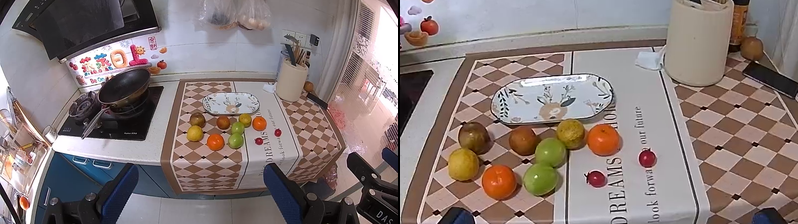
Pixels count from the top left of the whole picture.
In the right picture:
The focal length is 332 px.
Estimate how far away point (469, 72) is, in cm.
85.9
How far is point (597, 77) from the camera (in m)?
0.774
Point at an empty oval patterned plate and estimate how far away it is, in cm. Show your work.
Location: (555, 98)
Opposite edges: (491, 104), (613, 94)
Apparent span = √((613 - 491)² + (104 - 94)²) = 122 px
True span ≈ 27.9 cm
Distance from the camera = focal length × true span / apparent span = 332 × 27.9 / 122 = 75.9 cm
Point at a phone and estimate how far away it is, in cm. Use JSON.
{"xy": [771, 79], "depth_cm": 78.9}
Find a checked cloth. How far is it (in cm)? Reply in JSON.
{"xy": [749, 137], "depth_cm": 65.6}
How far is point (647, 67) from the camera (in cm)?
83.9
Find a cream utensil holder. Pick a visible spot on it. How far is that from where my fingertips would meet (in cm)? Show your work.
Where the fingertips would meet: at (614, 206), depth ≈ 12.9 cm
Cream utensil holder: at (697, 43), depth ≈ 70.9 cm
Ahead = object depth - fingertip depth = 70.9 - 12.9 = 58.0 cm
Right of the fingertips ≈ 18.8 cm
Down from the fingertips ≈ -19.6 cm
Straight-line distance = √(ahead² + right² + down²) = √(58.0² + 18.8² + (-19.6)²) = 64.0 cm
